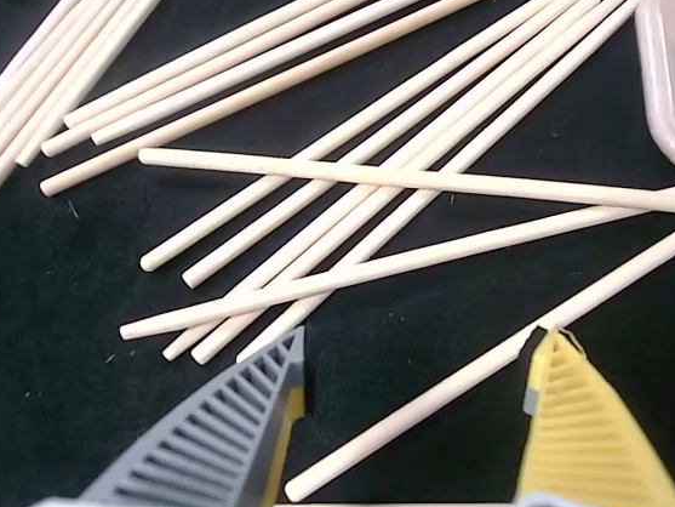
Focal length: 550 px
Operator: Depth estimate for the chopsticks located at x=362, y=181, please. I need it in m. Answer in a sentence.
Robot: The depth is 0.18 m.
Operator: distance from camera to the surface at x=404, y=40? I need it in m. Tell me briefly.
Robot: Somewhere near 0.20 m.
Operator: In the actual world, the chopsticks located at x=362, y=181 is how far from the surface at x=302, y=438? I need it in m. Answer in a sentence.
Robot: I get 0.08 m.
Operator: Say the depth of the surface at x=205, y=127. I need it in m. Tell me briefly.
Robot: Close to 0.20 m.
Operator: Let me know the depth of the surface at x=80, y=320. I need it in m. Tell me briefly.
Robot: Roughly 0.18 m from the viewpoint.
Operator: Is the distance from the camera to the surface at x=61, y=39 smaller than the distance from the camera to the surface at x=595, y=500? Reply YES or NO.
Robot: NO
